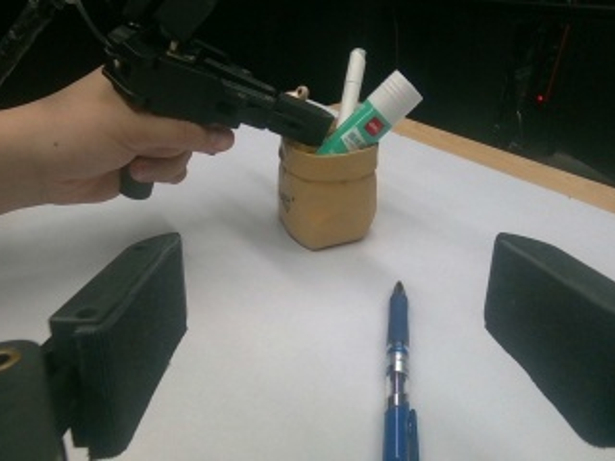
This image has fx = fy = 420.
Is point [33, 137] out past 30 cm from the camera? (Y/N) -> N
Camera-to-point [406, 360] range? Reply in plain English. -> Measured from the camera, point [406, 360] is 22.1 cm away.
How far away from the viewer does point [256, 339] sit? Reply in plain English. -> Point [256, 339] appears at a camera distance of 24.2 cm.
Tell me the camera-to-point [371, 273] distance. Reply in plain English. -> The z-distance from the camera to point [371, 273] is 29.3 cm.
